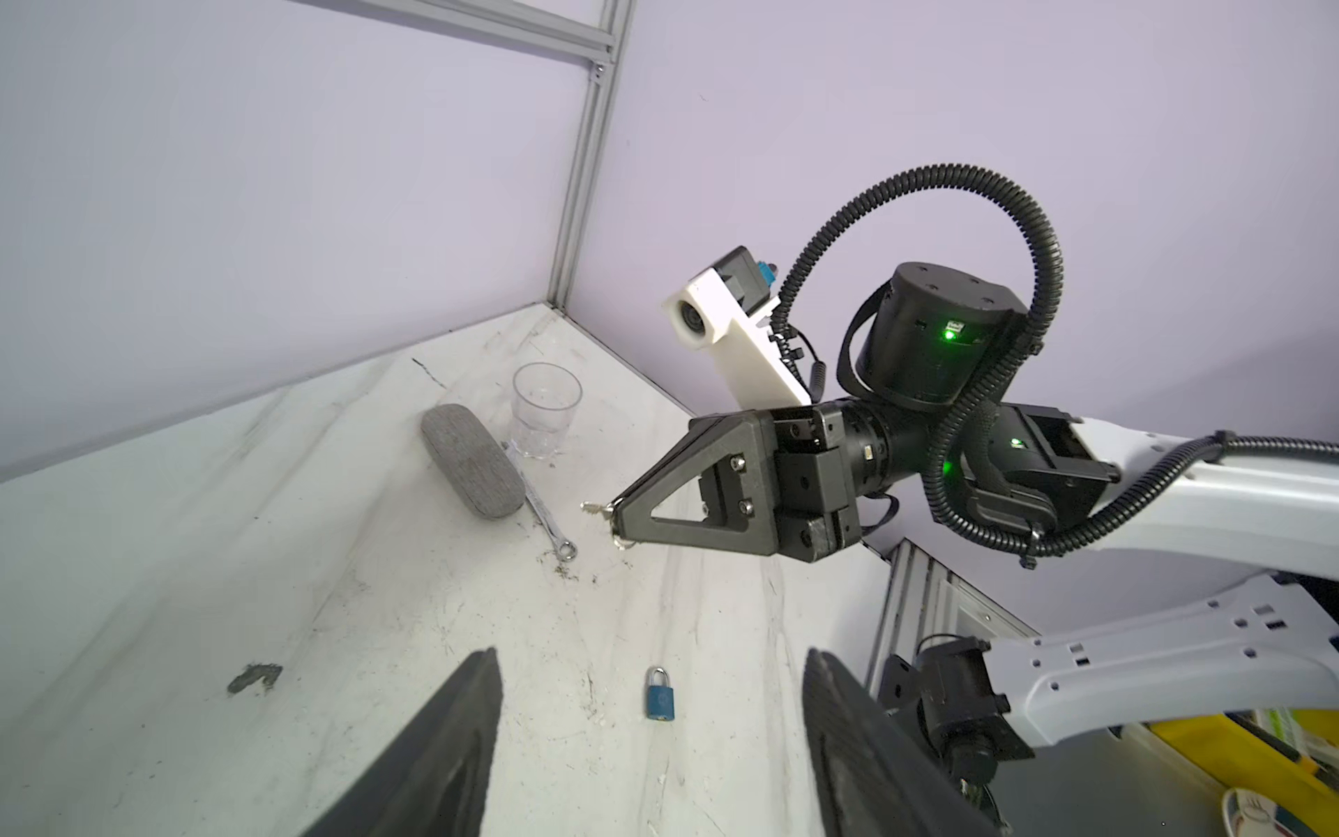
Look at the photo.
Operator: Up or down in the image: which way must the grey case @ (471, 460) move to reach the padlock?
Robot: Down.
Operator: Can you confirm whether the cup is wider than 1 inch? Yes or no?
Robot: Yes.
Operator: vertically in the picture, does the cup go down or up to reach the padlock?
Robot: Down.
